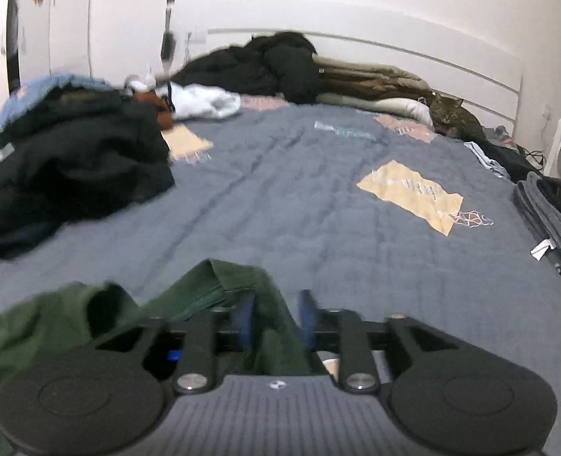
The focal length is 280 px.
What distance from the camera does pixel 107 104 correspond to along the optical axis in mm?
375

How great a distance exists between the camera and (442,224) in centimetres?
40.3

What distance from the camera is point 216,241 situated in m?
0.324

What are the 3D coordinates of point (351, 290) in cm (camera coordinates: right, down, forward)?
(7.2, 6.3, 28.0)

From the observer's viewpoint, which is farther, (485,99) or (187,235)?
(485,99)

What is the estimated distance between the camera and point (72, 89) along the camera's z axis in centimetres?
74.8

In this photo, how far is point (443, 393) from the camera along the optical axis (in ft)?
0.156

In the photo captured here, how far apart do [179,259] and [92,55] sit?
2264 millimetres

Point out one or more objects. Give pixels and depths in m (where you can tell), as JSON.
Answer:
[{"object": "green T-shirt", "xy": [234, 278]}, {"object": "cat", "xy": [454, 118], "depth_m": 0.905}]

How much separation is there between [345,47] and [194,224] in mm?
1260

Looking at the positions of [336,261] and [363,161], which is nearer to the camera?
[336,261]

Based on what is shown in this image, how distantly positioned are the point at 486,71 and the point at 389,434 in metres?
1.632

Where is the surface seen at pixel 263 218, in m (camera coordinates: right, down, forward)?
(-0.022, -0.013, 0.372)

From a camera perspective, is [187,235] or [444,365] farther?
[187,235]

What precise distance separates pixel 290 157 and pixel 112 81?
1.891m

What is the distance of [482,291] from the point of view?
0.284m

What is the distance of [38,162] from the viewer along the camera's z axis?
0.263 m

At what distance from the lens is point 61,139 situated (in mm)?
294
